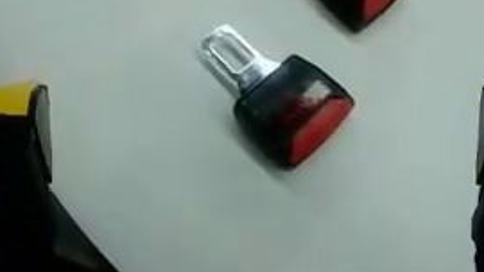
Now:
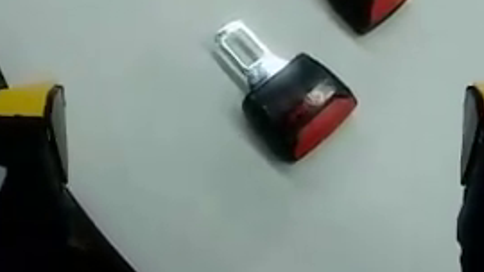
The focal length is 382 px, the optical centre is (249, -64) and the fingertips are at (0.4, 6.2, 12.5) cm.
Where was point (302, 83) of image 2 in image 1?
[294, 85]
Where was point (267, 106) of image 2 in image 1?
[259, 111]
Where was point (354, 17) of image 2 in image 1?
[346, 13]
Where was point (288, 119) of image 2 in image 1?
[282, 123]
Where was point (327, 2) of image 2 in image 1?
[317, 0]
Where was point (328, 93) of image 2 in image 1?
[323, 95]
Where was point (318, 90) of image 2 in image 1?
[311, 92]
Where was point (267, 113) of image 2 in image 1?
[260, 118]
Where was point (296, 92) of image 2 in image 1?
[289, 95]
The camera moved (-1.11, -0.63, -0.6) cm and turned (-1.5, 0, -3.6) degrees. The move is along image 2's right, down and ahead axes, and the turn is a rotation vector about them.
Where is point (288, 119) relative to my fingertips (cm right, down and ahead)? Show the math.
In image 1: (282, 123)
Lens distortion: too large to triangulate
Estimated depth ≈ 18.5 cm
Right of the camera ≈ 2.1 cm
Down from the camera ≈ 9.7 cm
Offset = (right, down, depth) − fingertips = (2.1, 9.7, 18.5) − (0.4, 6.2, 12.5) = (1.7, 3.5, 6.0) cm
Between the fingers? no
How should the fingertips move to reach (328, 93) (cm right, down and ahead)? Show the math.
In image 1: (323, 95)
Lens distortion: too large to triangulate
Estimated depth ≈ 19.5 cm
Right of the camera ≈ 4.4 cm
Down from the camera ≈ 8.7 cm
Offset = (right, down, depth) − fingertips = (4.4, 8.7, 19.5) − (0.4, 6.2, 12.5) = (4.0, 2.5, 7.0) cm
Between the fingers? no
